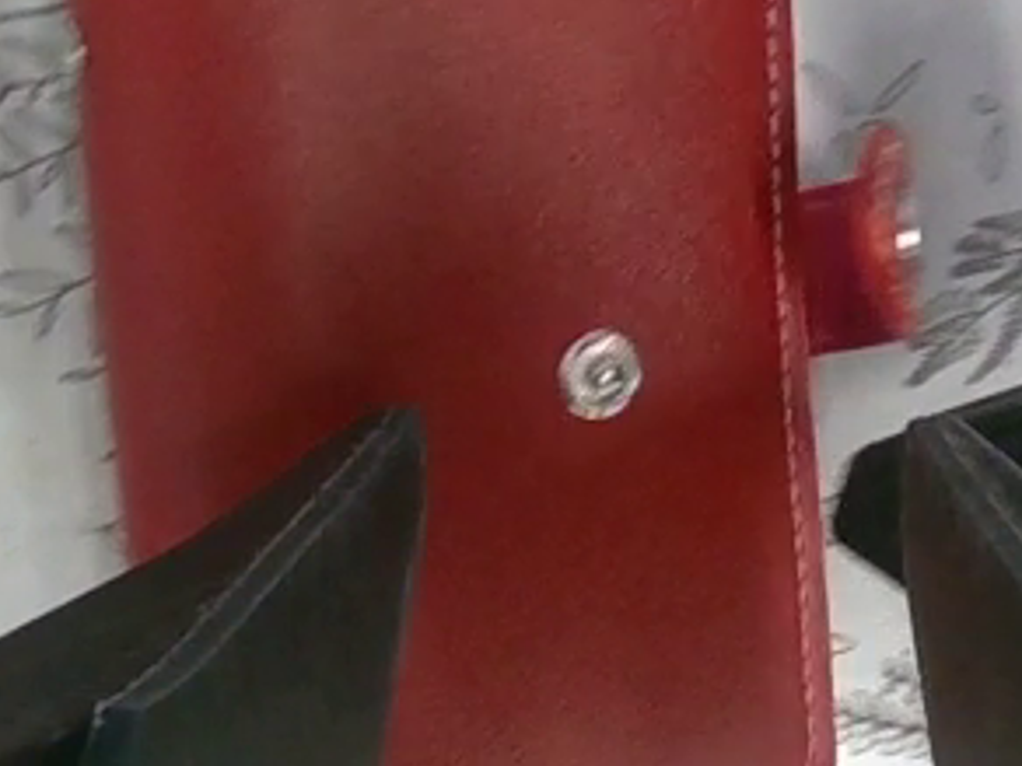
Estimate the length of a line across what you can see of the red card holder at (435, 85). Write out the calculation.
Real size ≈ 7.7 cm
Edge pixels: (109, 405), (808, 363)
Size in the image = √((808 − 109)² + (405 − 363)²) = 700 px
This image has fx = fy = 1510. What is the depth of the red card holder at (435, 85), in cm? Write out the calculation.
Distance = focal length × real size / size in the image = 1510 × 7.7 / 700 = 16.6 cm
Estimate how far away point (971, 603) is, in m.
0.12
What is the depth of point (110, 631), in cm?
9.0
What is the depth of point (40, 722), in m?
0.07
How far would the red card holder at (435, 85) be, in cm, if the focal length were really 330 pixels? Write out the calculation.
Distance = focal length × real size / size in the image = 330 × 7.7 / 700 = 3.6 cm
